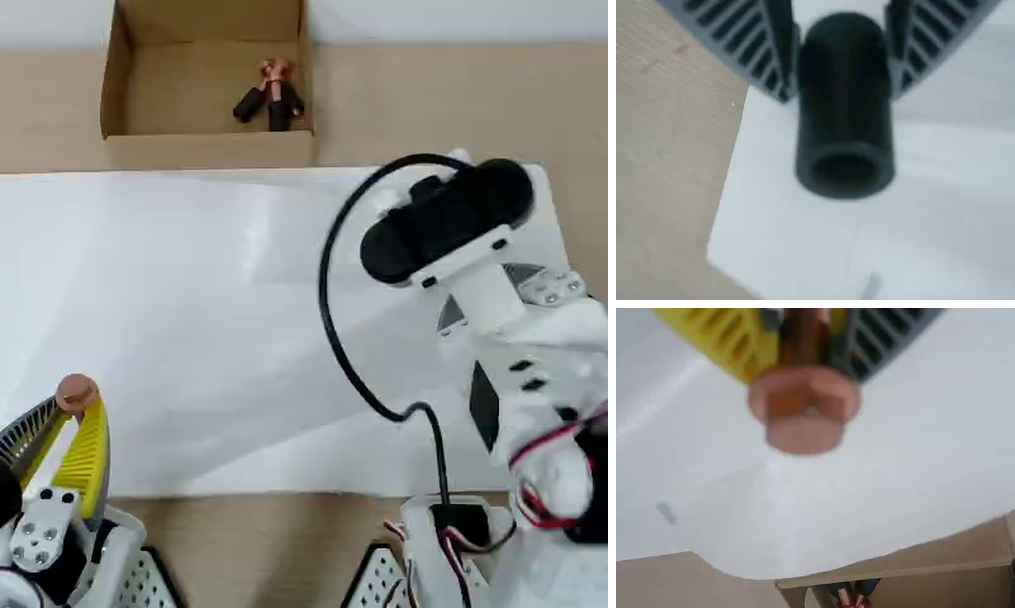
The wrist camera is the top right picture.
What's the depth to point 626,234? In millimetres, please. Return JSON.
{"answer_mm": 278}
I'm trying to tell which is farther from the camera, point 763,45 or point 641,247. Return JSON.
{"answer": "point 641,247"}
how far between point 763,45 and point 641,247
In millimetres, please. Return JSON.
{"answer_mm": 284}
